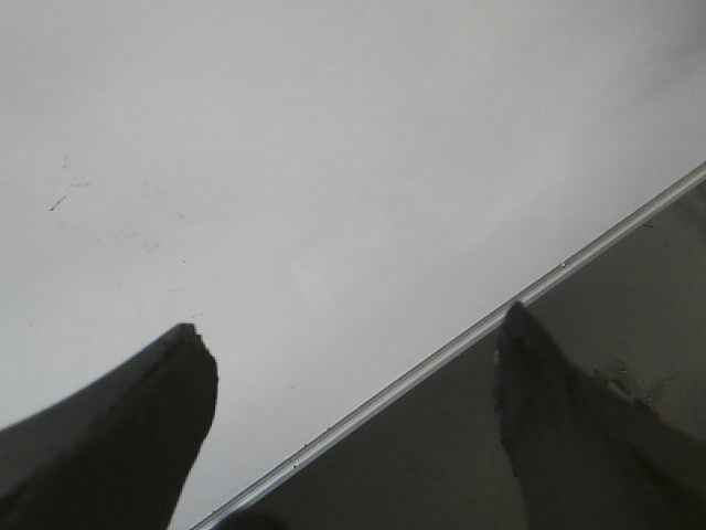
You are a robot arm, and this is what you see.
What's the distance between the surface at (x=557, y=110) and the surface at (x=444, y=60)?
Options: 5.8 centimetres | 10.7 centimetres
10.7 centimetres

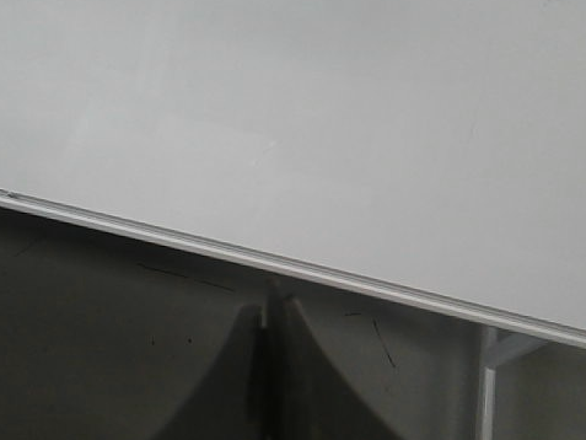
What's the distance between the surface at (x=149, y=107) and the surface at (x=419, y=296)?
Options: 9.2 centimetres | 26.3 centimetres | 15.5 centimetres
26.3 centimetres

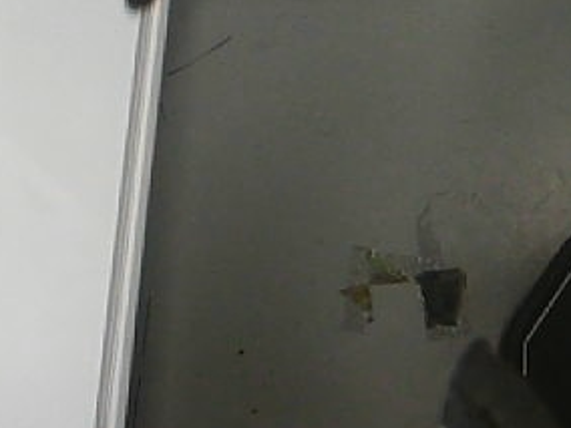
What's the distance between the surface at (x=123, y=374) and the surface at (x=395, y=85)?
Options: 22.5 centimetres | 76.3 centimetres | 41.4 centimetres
76.3 centimetres

